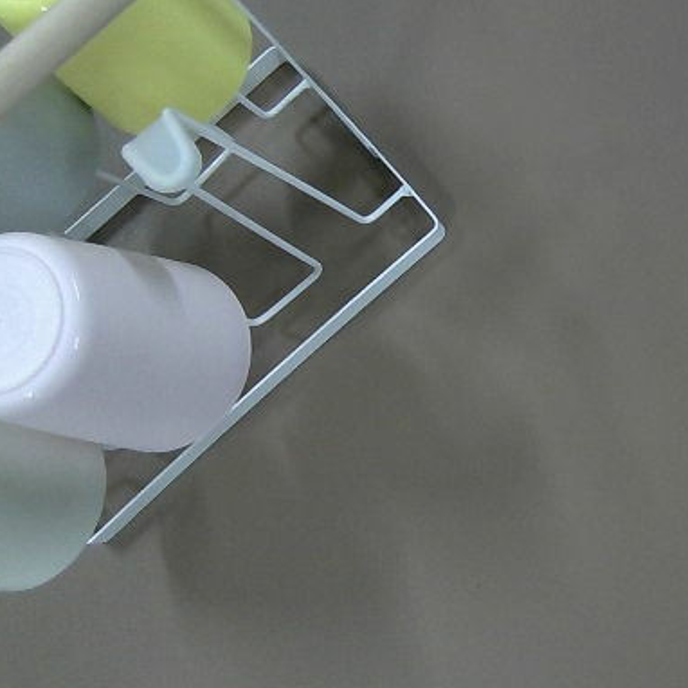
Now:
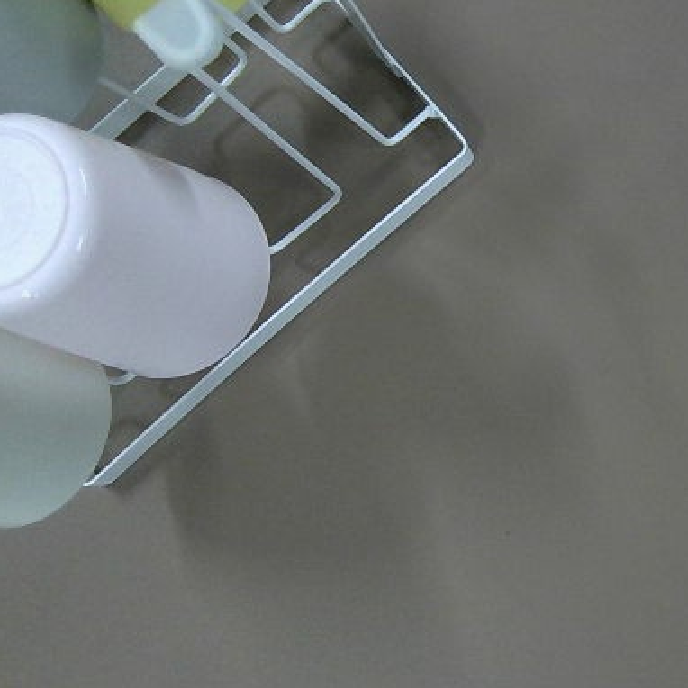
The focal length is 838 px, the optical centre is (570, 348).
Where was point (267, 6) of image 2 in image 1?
[252, 93]
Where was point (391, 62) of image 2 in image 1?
[367, 144]
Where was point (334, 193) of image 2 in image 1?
[314, 269]
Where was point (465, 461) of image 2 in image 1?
[438, 518]
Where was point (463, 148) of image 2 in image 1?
[435, 225]
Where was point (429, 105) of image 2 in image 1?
[403, 185]
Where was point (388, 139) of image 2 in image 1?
[364, 217]
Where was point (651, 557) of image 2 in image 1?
[611, 607]
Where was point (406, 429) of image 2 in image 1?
[382, 487]
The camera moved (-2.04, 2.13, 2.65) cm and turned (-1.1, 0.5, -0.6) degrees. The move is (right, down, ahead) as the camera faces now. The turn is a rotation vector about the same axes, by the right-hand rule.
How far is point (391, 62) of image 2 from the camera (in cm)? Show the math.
Match in image 1: (367, 144)
Lens distortion: small
Without the rotation = (367, 144) rotated by (1.1, -0.5, 0.6) degrees = (360, 124)
Disparity in y = 124 - 62 = 62 px
Pixels from centre = 124 - 348 = -224 px
Depth = (focal length · move down - pixels from centre · move ahead) / disparity = (838 · 2.13 - (-224) · 2.65) / 62 = (1784.94 - (-593.6)) / 62 = 2378.54 / 62 = 38.4 cm
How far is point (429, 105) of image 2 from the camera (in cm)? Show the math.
Match in image 1: (403, 185)
Lens distortion: small
Without the rotation = (403, 185) rotated by (1.1, -0.5, 0.6) degrees = (397, 166)
Disparity in y = 166 - 105 = 61 px
Pixels from centre = 166 - 348 = -182 px
Depth = (focal length · move down - pixels from centre · move ahead) / disparity = (838 · 2.13 - (-182) · 2.65) / 61 = (1784.94 - (-482.3)) / 61 = 2267.24 / 61 = 37.2 cm
